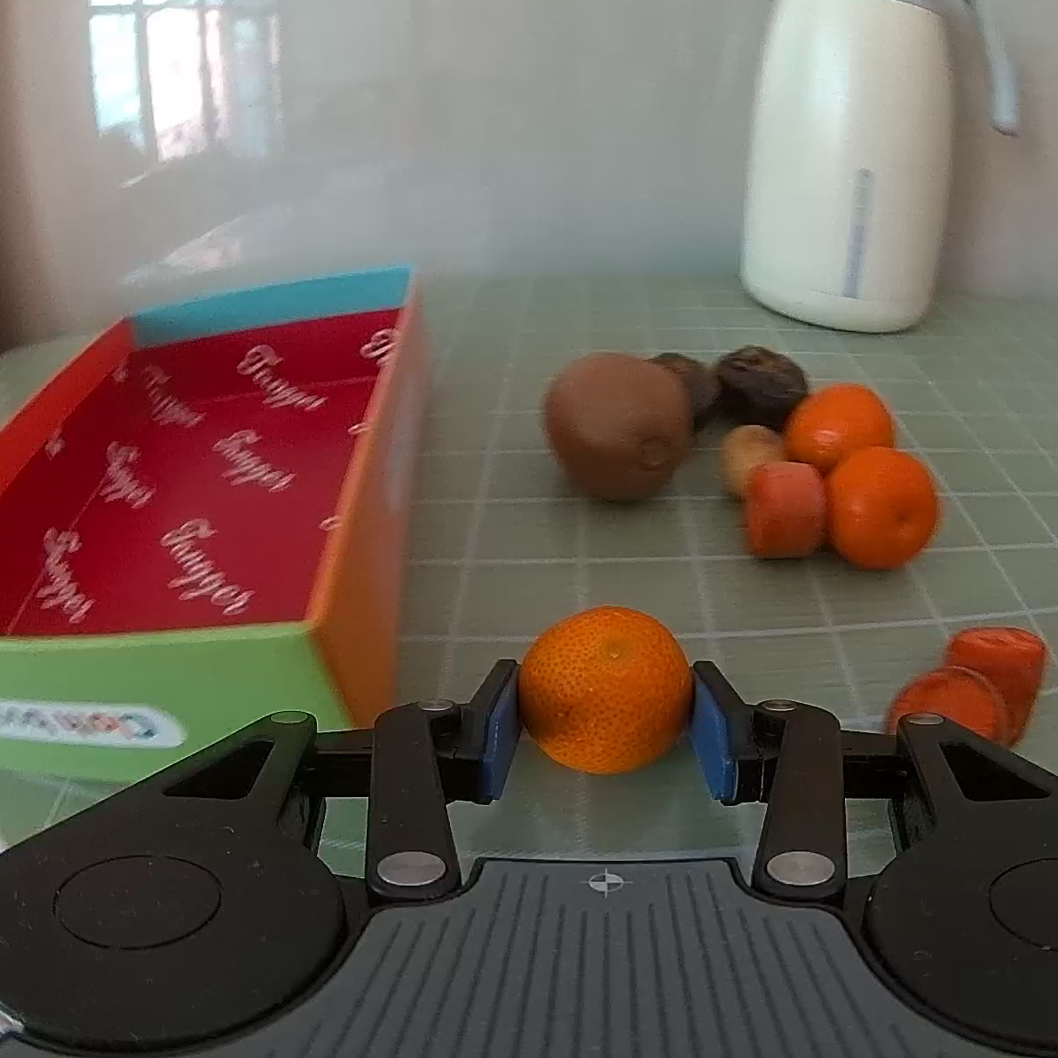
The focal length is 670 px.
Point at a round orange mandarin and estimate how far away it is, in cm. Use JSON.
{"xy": [605, 699], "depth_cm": 12.3}
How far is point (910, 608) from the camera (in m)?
0.195
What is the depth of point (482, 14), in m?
0.365
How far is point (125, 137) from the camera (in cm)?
38.6
